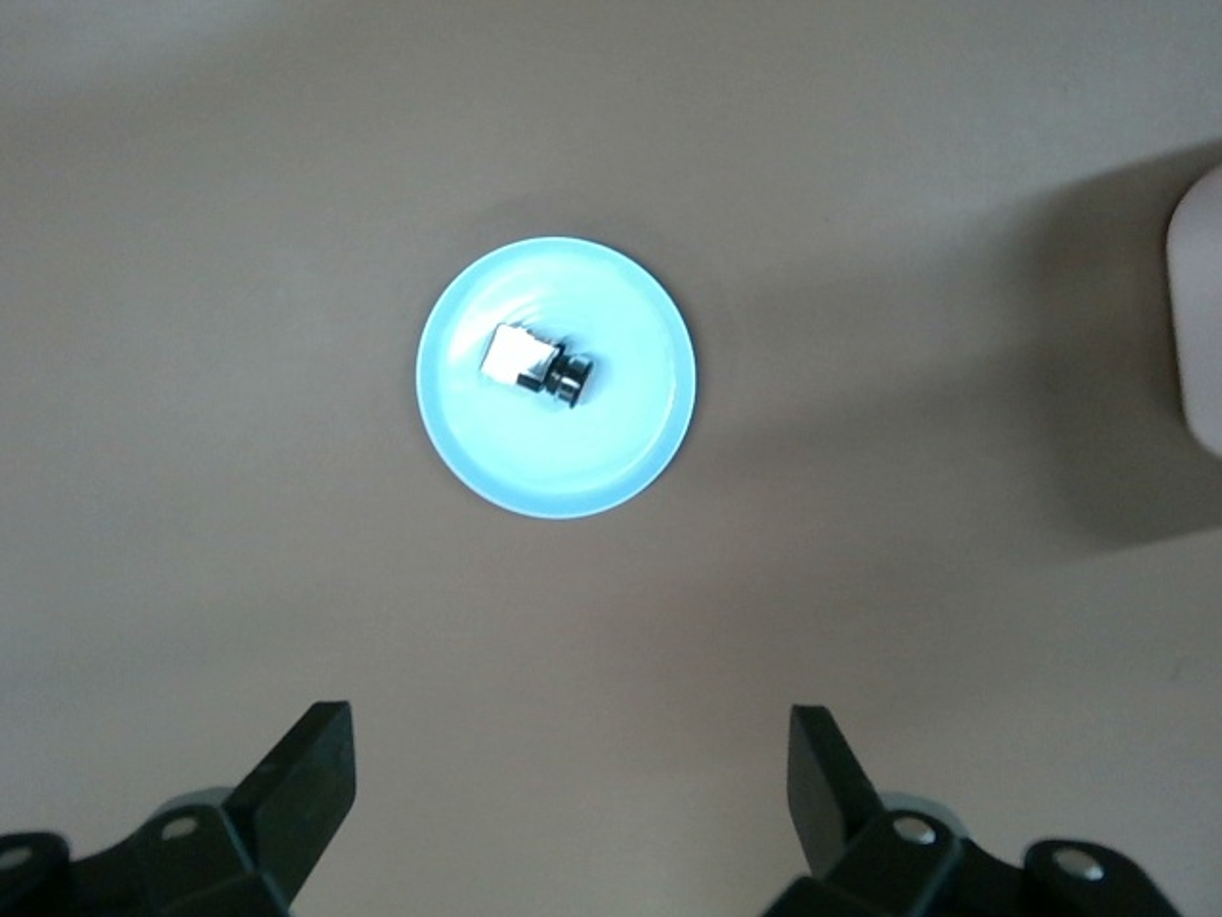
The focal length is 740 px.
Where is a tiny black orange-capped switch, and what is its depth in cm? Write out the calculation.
Pixel: (543, 367)
Opposite edges: (487, 346), (586, 379)
Apparent span = √((586 − 487)² + (379 − 346)²) = 104 px
True span ≈ 7.2 cm
Distance = focal length × true span ÷ apparent span = 740 × 7.2 ÷ 104 = 51.2 cm
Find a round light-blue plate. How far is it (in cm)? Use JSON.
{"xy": [638, 436], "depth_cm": 50.9}
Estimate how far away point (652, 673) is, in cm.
55.4
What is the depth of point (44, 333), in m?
0.511
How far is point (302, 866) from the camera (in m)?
0.126
